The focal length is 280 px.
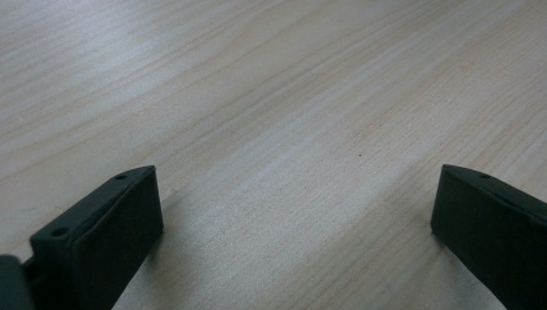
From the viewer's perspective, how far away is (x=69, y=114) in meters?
0.146

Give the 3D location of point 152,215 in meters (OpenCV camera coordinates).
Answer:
(-0.037, 0.019, 0.087)

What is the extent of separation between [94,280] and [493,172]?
16.5cm

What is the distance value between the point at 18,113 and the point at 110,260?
133mm

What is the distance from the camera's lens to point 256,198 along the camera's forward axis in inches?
4.95

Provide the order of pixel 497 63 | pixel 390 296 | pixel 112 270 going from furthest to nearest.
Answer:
pixel 497 63, pixel 390 296, pixel 112 270

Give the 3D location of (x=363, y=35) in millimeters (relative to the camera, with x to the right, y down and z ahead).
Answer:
(59, -77, 180)

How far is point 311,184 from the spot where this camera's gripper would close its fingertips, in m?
0.020

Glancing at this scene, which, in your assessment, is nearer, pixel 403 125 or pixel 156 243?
pixel 156 243

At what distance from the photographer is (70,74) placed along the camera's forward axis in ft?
0.523

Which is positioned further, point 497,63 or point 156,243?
point 497,63

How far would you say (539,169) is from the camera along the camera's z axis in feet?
0.446

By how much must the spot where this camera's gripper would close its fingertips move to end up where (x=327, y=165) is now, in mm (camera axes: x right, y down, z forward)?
(16, -1, 22)

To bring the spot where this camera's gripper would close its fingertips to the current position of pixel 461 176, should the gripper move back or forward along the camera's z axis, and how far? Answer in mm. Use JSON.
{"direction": "back", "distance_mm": 30}

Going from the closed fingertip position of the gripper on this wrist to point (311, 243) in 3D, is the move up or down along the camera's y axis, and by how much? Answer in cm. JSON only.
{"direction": "down", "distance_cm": 3.1}

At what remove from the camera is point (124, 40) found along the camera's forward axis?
0.173m

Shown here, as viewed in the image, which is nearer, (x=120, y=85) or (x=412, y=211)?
(x=412, y=211)

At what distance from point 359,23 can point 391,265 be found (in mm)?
151

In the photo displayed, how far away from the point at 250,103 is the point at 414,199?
0.094 m

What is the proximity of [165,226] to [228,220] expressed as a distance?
0.027m

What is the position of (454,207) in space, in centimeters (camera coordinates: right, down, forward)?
(5.6, 1.6, 8.5)

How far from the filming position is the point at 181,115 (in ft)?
0.481

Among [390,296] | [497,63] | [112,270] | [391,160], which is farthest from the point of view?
[497,63]

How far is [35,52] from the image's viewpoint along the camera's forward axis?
0.167 m

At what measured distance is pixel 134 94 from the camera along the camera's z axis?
15.3 cm

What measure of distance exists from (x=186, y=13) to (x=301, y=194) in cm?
14.6

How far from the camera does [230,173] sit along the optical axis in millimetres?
131
